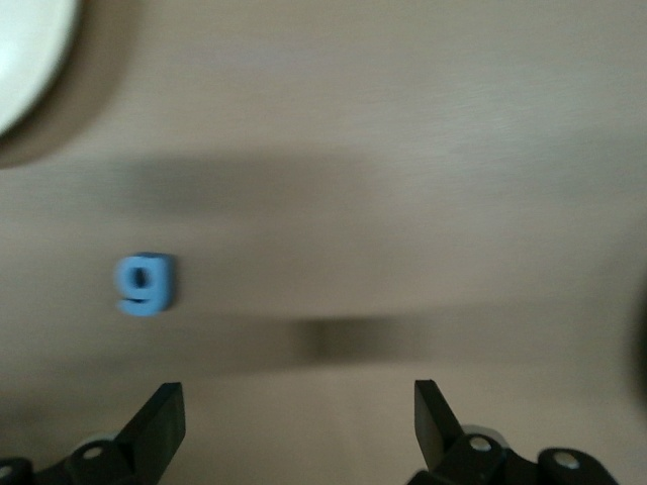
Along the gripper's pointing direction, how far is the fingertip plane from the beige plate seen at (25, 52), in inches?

The approach-axis offset between the TCP and the beige plate seen at (25, 52) is 1.3 inches.

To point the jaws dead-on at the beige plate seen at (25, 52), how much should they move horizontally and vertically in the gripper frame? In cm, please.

The alignment correction needed for the beige plate seen at (25, 52) in the end effector's frame is 12.7 centimeters to the left and 14.5 centimeters up.

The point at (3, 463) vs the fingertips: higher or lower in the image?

In the image, the point at (3, 463) appears lower than the fingertips.

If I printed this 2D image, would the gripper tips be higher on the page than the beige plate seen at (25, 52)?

No.

